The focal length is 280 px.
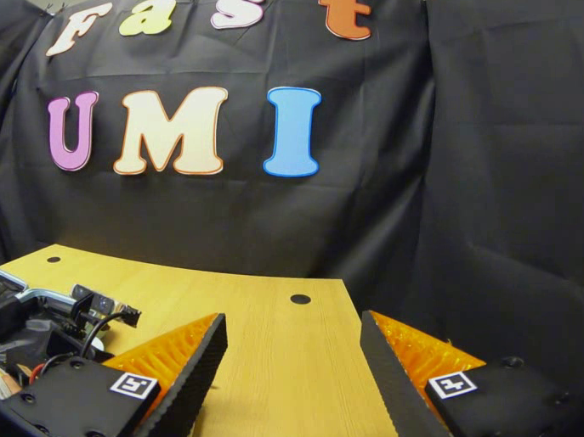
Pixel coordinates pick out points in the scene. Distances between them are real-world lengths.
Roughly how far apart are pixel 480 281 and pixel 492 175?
0.340 metres

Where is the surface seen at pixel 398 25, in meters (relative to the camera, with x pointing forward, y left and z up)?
(0.728, -0.411, 0.837)

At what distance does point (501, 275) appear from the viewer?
542 mm

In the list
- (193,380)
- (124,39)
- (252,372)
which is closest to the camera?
(193,380)

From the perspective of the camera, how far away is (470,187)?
0.675 metres

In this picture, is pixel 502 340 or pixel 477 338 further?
pixel 477 338

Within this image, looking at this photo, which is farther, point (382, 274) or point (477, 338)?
point (382, 274)

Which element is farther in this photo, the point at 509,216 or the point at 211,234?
the point at 211,234

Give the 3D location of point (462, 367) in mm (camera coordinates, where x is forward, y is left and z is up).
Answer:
(79, -70, -72)

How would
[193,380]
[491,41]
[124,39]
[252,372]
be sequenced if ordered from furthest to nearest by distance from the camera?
[124,39] > [491,41] > [252,372] > [193,380]

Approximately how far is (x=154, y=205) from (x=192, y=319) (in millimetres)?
454

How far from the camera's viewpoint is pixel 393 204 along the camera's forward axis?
899mm

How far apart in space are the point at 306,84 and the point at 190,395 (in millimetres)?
904

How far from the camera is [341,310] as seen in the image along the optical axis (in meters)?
0.664

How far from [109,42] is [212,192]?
829mm

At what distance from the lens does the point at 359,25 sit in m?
0.733

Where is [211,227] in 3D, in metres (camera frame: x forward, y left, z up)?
(0.851, 0.261, -0.036)

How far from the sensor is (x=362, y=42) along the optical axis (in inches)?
29.49

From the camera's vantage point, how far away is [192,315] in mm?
586

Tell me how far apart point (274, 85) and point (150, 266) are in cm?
79.1

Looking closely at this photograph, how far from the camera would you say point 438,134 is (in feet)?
2.613

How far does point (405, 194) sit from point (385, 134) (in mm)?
251

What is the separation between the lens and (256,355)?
0.474 metres
